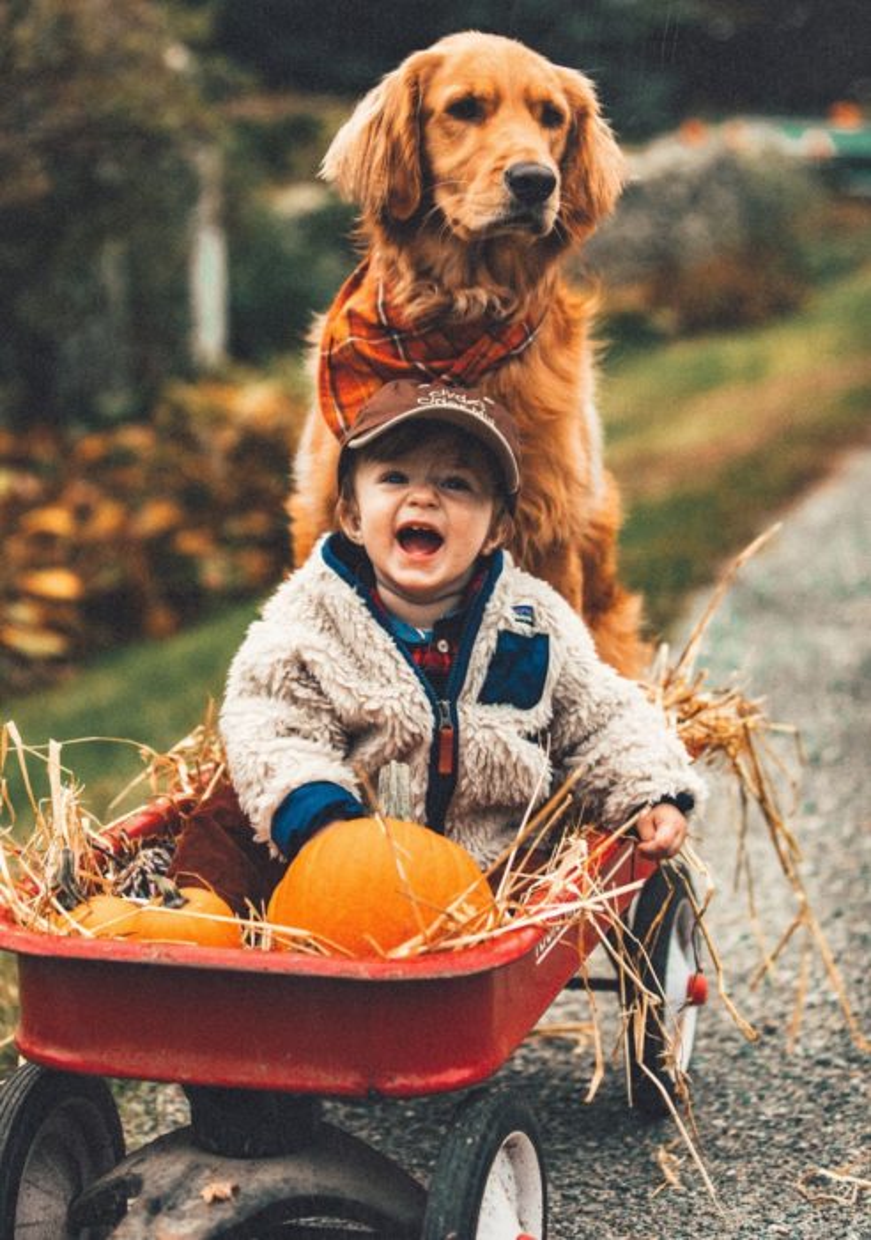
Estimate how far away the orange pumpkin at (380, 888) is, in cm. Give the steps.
Opposite edges: (285, 870), (491, 921)
True span ≈ 34.2 cm
Span in the image = √((491 − 285)² + (921 − 870)²) = 212 px
Focal length ≈ 1680 px
Depth = focal length × true span ÷ span in the image = 1680 × 34.2 ÷ 212 = 271.0 cm
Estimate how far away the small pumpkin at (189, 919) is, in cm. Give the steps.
Opposite edges: (134, 922), (242, 930)
True span ≈ 17.5 cm
Span in the image = √((242 − 134)² + (930 − 922)²) = 108 px
Depth = focal length × true span ÷ span in the image = 1680 × 17.5 ÷ 108 = 272.2 cm
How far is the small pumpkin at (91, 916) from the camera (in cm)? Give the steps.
Opposite edges: (52, 916), (134, 921)
True span ≈ 13.4 cm
Span in the image = √((134 − 52)² + (921 − 916)²) = 82 px
Depth = focal length × true span ÷ span in the image = 1680 × 13.4 ÷ 82 = 274.5 cm
